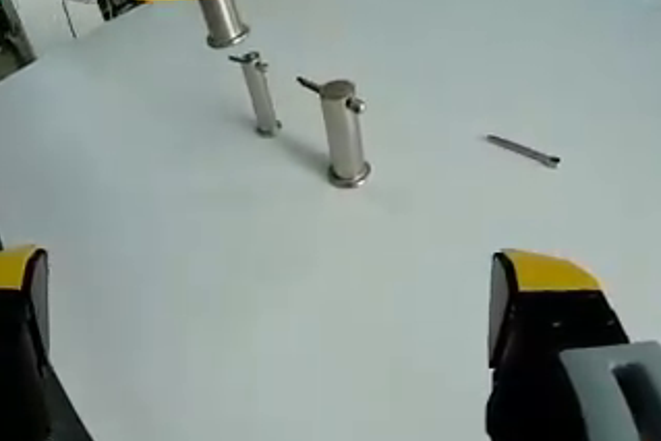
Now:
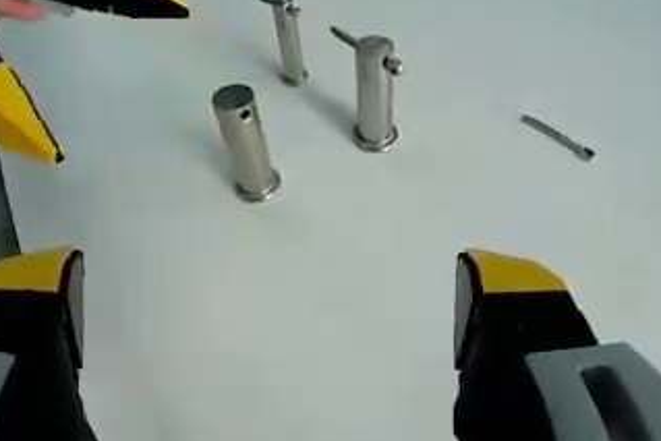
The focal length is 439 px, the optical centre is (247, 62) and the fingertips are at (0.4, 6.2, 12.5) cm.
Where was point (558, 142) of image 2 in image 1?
[524, 155]
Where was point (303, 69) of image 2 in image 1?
[276, 120]
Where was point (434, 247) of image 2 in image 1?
[411, 268]
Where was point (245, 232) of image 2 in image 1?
[225, 268]
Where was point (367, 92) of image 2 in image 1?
[336, 133]
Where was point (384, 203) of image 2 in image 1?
[360, 234]
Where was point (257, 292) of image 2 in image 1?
[244, 322]
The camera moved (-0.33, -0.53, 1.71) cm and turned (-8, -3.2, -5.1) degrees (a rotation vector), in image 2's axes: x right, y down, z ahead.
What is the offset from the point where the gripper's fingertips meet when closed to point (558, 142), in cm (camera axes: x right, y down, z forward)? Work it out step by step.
Same point in image 1: (524, 155)
Lens distortion: too large to triangulate
Depth: about 20.7 cm
Right of the camera: about 18.2 cm
Down from the camera: about 4.7 cm
Offset = (right, down, depth) - fingertips = (18.2, 4.7, 20.7) - (0.4, 6.2, 12.5) = (17.8, -1.5, 8.2) cm
Would closing now pinch that exact spot? no
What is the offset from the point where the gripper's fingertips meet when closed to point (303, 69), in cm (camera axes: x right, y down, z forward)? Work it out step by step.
Same point in image 1: (276, 120)
Lens distortion: small
Corrected for the turn = (276, 120) rotated by (8, 3.2, 5.1) degrees = (298, 62)
Parallax in y = 62 - 69 = -7 px, too small to triangulate
Depth: about 29.9 cm
Right of the camera = (x - centre x) * depth / focal length = (303 - 247) * 29.9 / 439 = 3.8 cm
Down from the camera = (y - centre y) * depth / focal length = (69 - 62) * 29.9 / 439 = 0.5 cm
Offset = (right, down, depth) - fingertips = (3.8, 0.5, 29.9) - (0.4, 6.2, 12.5) = (3.4, -5.7, 17.4) cm
Would closing now pinch that exact spot? no
